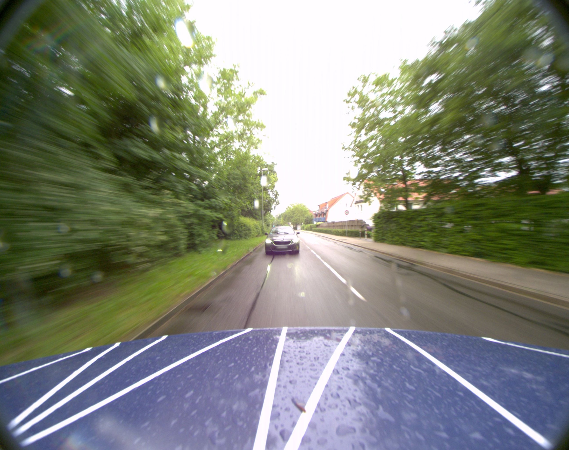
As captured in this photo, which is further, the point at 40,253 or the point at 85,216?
the point at 85,216

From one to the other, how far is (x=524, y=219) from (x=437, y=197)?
9.38 metres

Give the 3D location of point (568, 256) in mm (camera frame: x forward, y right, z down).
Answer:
(5228, 7396, 765)

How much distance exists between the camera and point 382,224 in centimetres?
1480

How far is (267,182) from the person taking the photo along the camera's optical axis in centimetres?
3006

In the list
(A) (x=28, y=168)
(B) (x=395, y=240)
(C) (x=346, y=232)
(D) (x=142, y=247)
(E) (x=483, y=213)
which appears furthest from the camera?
(C) (x=346, y=232)

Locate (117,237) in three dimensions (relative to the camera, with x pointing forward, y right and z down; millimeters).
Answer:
(4046, -3397, 214)

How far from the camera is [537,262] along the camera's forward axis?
18.9ft

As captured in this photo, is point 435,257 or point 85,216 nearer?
point 85,216

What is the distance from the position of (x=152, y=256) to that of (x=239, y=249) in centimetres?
612

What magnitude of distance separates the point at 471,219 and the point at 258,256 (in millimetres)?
9566

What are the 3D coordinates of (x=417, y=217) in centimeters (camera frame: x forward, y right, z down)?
(1101, 726, -55)

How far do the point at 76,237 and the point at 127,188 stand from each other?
5171 mm

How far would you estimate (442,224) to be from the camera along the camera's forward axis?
1001 cm

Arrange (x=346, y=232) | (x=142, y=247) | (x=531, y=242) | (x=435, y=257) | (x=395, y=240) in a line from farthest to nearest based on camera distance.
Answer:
(x=346, y=232) > (x=395, y=240) > (x=435, y=257) > (x=531, y=242) > (x=142, y=247)

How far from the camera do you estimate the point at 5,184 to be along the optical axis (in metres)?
2.70

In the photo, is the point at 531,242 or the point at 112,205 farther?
the point at 531,242

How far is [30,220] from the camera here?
2571 mm

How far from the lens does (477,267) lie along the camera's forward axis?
7120 mm

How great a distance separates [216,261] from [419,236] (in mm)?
10477

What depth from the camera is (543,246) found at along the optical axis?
5.61 m

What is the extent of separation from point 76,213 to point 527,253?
428 inches

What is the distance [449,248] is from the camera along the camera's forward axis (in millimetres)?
9052
